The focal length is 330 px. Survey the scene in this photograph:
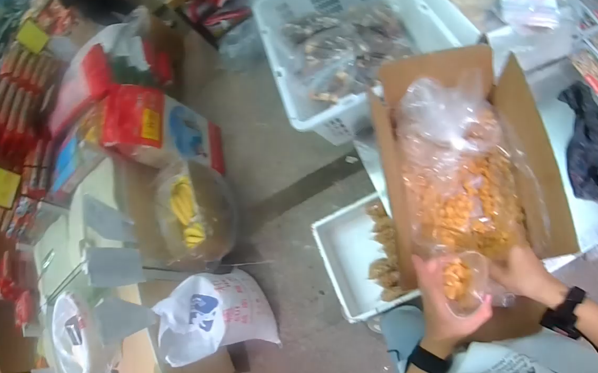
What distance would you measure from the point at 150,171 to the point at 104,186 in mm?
238

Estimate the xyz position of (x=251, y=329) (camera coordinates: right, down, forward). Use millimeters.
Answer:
(-229, 621, 1331)

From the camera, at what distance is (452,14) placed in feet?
1.791

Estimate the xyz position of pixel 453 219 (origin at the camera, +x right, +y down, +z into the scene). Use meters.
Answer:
(0.294, 0.059, 0.567)

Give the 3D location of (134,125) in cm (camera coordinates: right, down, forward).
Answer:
(-76.7, -29.8, 135.6)

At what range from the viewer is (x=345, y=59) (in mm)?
638

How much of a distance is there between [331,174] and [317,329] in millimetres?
745

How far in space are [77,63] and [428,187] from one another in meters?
1.795

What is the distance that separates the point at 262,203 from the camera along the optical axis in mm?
1657

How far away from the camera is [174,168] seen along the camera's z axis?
1.490 meters

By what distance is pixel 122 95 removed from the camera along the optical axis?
1.347 metres

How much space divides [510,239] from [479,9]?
1.631 ft

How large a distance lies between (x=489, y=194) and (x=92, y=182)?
1479mm

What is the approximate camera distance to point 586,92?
485mm

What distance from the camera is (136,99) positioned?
4.551ft

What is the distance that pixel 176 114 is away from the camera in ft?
5.318

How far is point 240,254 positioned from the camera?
5.519 feet
